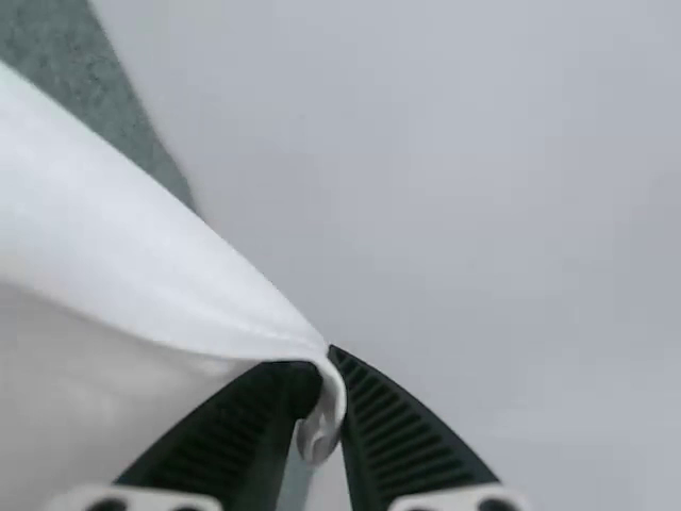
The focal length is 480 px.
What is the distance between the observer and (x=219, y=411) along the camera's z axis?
0.096 meters

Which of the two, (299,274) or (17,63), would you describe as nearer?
(17,63)

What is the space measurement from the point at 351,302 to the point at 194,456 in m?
0.390

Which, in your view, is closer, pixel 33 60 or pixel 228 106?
pixel 33 60

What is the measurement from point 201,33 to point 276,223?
171mm

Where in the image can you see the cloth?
(128,287)

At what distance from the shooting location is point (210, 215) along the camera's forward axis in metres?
0.481

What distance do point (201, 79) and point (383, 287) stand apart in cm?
24.6

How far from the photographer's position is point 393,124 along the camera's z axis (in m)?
0.397

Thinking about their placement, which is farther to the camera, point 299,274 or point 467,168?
point 299,274

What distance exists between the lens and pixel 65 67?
1.121 feet

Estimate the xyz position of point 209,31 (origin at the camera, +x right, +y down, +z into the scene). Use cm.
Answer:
(-11.6, -18.3, 39.3)

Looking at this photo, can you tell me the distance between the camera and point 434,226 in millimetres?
421

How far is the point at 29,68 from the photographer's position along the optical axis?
0.313 meters

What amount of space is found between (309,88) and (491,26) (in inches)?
5.86

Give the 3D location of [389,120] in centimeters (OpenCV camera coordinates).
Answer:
(3.2, -11.2, 39.7)

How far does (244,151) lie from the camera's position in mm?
437

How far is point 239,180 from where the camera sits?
0.453 m
